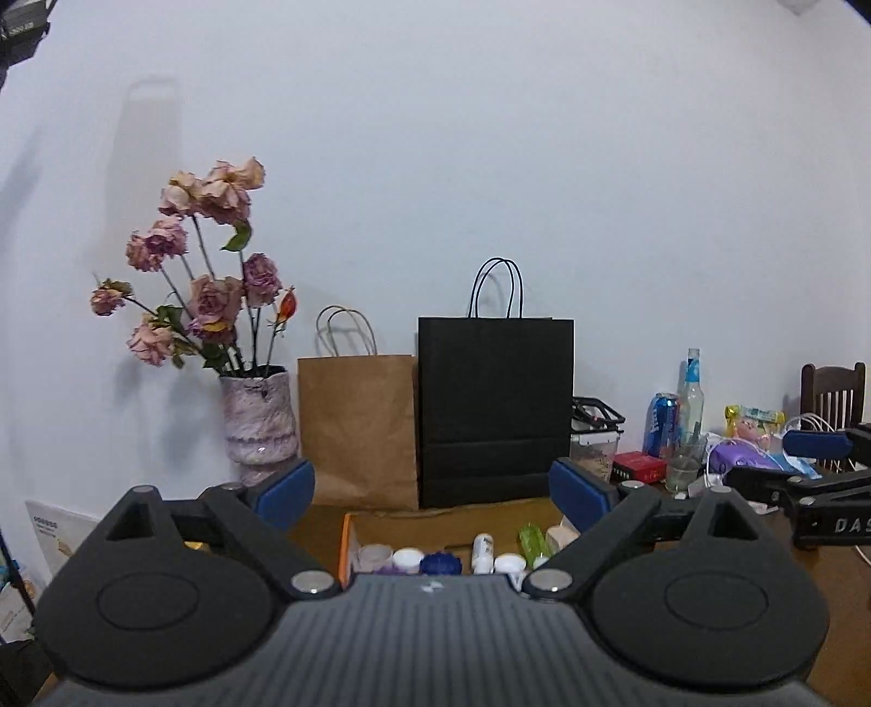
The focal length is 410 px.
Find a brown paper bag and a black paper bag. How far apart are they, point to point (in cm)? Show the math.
Brown paper bag: pixel (355, 401), depth ≈ 67.8 cm
Black paper bag: pixel (494, 379), depth ≈ 64.5 cm
Difference across the image ≈ 23.3 cm
Depth difference = 67.8 - 64.5 = 3.3 cm
Straight-line distance = sqrt(difference across the image^2 + depth difference^2) = sqrt(23.3^2 + 3.3^2) = 23.5 cm
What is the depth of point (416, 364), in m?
0.696
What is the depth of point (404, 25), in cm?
64.3
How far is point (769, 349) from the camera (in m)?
0.812
